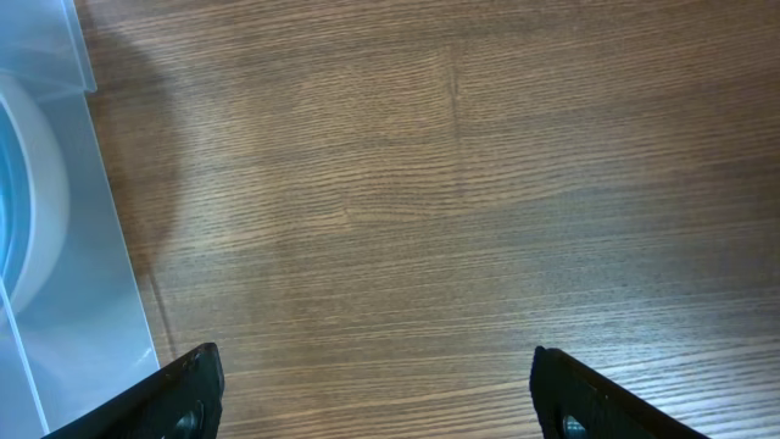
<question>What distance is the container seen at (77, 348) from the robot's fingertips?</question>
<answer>about 0.275 m</answer>
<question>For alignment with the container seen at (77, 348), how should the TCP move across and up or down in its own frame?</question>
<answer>0.210 m to the left, 0.119 m down</answer>
